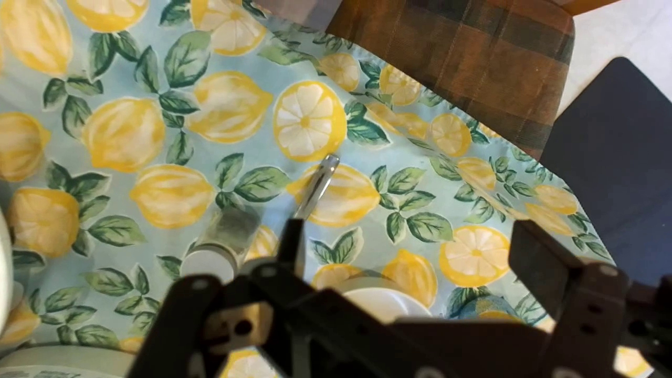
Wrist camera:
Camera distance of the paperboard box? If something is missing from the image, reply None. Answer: None
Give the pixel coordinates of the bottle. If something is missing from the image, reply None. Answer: (231, 228)
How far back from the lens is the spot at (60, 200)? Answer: 39.0 cm
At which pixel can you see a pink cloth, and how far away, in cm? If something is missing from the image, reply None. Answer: None
